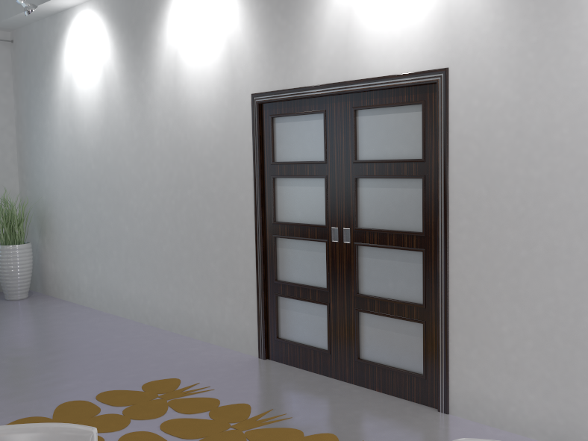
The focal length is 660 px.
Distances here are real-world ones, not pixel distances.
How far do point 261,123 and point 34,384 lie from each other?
2.49 m

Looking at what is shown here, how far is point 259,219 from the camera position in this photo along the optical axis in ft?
16.7

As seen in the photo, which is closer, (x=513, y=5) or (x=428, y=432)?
(x=513, y=5)

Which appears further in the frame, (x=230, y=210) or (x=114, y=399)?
(x=230, y=210)

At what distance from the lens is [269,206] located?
5.04 m

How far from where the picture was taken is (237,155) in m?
5.24

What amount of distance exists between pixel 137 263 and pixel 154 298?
0.42 meters

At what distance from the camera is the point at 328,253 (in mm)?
4629

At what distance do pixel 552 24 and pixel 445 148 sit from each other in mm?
879

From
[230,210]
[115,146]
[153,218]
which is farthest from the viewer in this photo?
[115,146]

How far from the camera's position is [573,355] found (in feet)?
11.1

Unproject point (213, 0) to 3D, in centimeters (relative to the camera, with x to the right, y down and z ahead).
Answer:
(-65, -176, 532)

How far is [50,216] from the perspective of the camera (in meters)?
7.84

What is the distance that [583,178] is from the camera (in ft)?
10.7

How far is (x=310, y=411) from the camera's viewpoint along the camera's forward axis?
13.4 feet

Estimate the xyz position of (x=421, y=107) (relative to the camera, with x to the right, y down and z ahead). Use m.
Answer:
(0.77, -0.68, 3.99)

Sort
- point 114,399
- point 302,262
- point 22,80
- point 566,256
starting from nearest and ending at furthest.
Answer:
point 566,256
point 114,399
point 302,262
point 22,80

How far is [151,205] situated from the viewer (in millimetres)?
6225

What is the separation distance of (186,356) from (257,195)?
4.67 ft

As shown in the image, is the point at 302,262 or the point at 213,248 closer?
the point at 302,262

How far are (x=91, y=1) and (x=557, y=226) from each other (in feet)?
17.3

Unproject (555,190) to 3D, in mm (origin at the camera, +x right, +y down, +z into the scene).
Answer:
(1353, -154, 3381)

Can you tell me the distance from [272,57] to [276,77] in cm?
15
